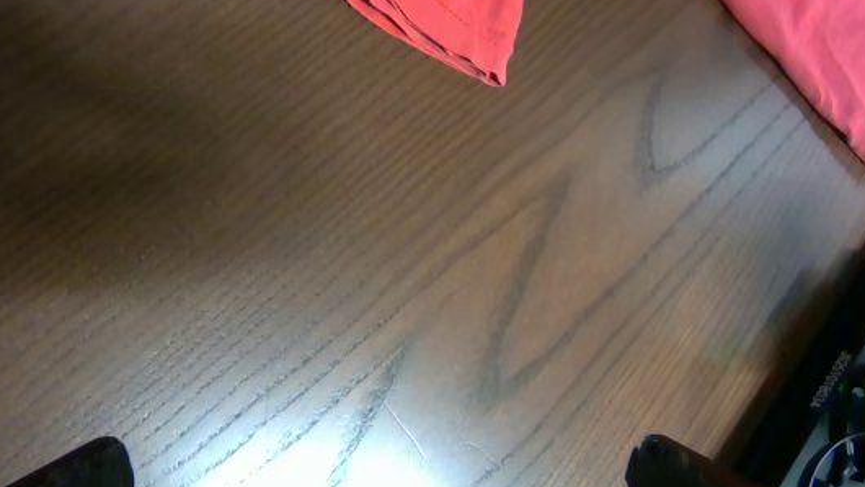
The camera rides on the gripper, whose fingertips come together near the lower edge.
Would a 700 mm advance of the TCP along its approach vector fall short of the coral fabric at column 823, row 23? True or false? false
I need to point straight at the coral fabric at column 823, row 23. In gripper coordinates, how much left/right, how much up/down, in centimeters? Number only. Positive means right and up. (+26.0, +7.0)
